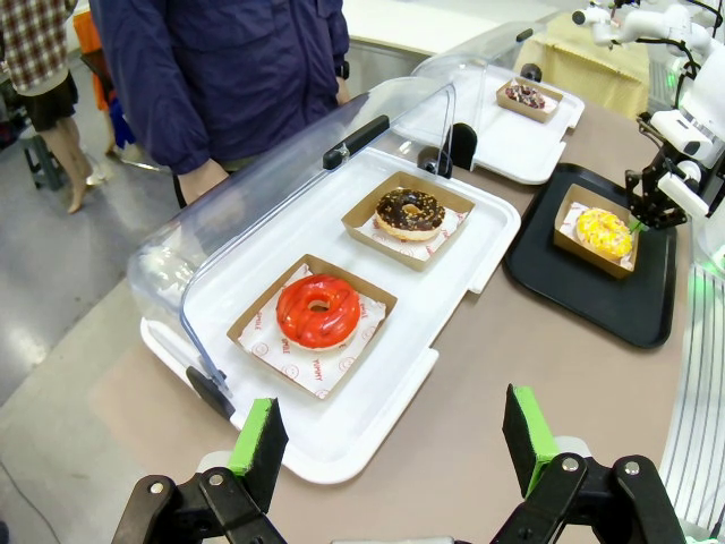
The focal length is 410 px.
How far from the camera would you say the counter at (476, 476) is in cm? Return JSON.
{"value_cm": 36}
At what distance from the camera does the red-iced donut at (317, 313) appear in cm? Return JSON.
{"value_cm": 43}
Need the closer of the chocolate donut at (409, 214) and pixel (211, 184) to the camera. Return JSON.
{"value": "chocolate donut at (409, 214)"}
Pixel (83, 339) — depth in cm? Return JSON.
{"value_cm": 145}
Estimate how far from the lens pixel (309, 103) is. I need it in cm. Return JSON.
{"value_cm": 71}
